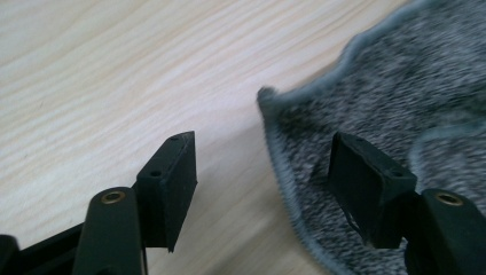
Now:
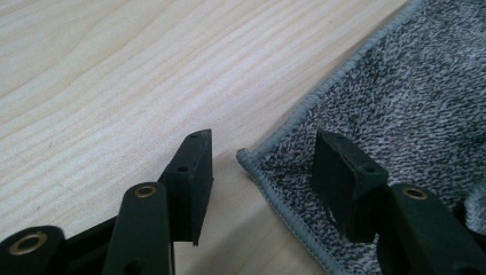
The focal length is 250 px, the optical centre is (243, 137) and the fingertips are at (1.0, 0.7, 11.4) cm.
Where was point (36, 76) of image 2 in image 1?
[34, 48]
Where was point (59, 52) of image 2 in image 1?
[56, 29]
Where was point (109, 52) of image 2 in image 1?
[101, 30]
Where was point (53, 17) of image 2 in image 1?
[54, 1]
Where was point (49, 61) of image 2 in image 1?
[47, 36]
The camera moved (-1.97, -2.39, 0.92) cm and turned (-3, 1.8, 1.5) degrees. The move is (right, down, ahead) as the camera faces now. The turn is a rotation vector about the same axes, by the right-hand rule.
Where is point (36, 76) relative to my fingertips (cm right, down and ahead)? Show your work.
Same point in image 1: (34, 48)
Lens distortion: small
With the camera's turn undone = (34, 48) rotated by (3, -1.8, -1.5) degrees = (13, 36)
Disparity in y = 36 − 76 = -40 px
Pixels from centre = 36 − 137 = -101 px
Depth = (focal length × move down − pixels from centre × move ahead) ÷ disparity = (250 × (-2.39) − (-101) × 0.92) ÷ (-40) = (-597.5 − (-92.92)) ÷ (-40) = -504.58 ÷ (-40) = 12.6 cm
Right of the camera ≈ -10.6 cm
Down from the camera ≈ -3.1 cm
From the fingertips = (right, down, depth) − fingertips = (-10.6, -3.1, 12.6) − (1.0, 0.7, 11.4) = (-11.6, -3.8, 1.2) cm
Would the fingertips close on that exact spot? no
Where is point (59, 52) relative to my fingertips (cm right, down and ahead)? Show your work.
Same point in image 1: (56, 29)
Lens distortion: small
With the camera's turn undone = (56, 29) rotated by (3, -1.8, -1.5) degrees = (36, 15)
Disparity in y = 15 − 52 = -37 px
Pixels from centre = 15 − 137 = -122 px
Depth = (focal length × move down − pixels from centre × move ahead) ÷ disparity = (250 × (-2.39) − (-122) × 0.92) ÷ (-37) = (-597.5 − (-112.24)) ÷ (-37) = -485.26 ÷ (-37) = 13.1 cm
Right of the camera ≈ -9.8 cm
Down from the camera ≈ -4.6 cm
From the fingertips = (right, down, depth) − fingertips = (-9.8, -4.6, 13.1) − (1.0, 0.7, 11.4) = (-10.8, -5.3, 1.7) cm
Would the fingertips close on that exact spot? no
